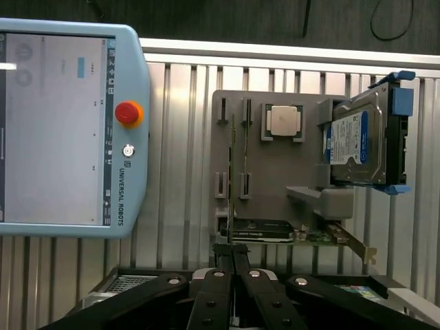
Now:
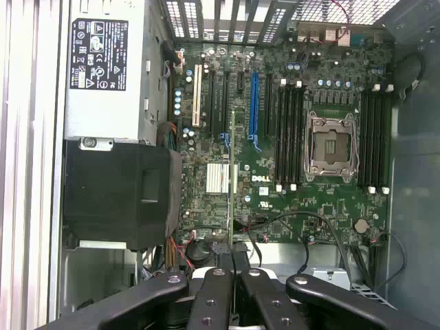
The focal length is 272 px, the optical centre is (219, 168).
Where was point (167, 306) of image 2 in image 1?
on the gripper
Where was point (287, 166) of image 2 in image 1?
out of view
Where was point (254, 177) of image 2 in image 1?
out of view
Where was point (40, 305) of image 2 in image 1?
out of view
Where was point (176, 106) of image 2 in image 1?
hidden
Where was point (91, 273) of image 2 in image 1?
out of view
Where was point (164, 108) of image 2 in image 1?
hidden
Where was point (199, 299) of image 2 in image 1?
on the gripper
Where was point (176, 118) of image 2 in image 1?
hidden
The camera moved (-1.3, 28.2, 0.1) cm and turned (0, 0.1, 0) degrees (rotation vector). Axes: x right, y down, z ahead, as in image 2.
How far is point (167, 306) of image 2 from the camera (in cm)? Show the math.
Match in image 1: it moves with the camera, so can't triangulate
Depth ≈ 9.3 cm
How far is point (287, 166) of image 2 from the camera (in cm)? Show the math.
Match in image 1: out of view, so can't triangulate
Depth ≈ 39.3 cm
